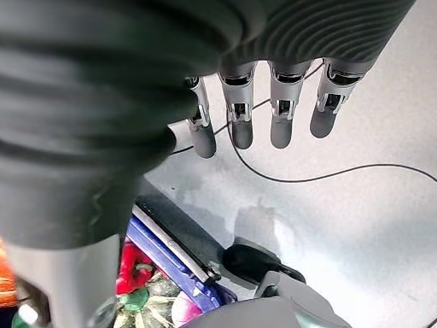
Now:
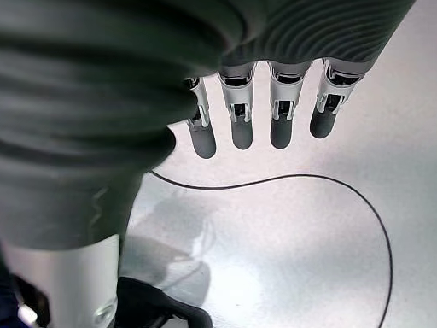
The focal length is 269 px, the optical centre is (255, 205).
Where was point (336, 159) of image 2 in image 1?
[409, 147]
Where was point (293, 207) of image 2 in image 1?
[368, 193]
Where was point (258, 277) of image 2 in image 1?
[339, 250]
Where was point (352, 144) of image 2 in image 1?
[425, 132]
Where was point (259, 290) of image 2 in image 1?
[341, 261]
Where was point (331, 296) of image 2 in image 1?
[407, 268]
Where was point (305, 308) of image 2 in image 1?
[383, 277]
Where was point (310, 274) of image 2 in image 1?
[386, 249]
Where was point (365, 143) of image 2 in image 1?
out of view
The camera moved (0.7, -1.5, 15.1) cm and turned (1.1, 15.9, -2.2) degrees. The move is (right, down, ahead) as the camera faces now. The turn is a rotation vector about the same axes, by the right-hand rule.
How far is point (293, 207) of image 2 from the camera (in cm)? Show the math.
In image 1: (368, 193)
Lens distortion: small
Without the rotation = (368, 193) rotated by (-1.1, -15.9, 2.2) degrees = (288, 202)
Shift in x = 288 - 293 = -5 px, too small to triangulate
Depth: about 57.6 cm
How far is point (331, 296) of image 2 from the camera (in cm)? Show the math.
In image 1: (407, 268)
Lens distortion: small
Without the rotation = (407, 268) rotated by (-1.1, -15.9, 2.2) degrees = (318, 271)
Shift in y = 271 - 296 = -25 px
Pixels from centre = 271 - 205 = 66 px
Depth = (focal length * move down - pixels from centre * move ahead) / shift = (269 * (-1.5) - 66 * 15.1) / (-25) = (-403.5 - 996.6) / (-25) = -1400.1 / (-25) = 56.0 cm
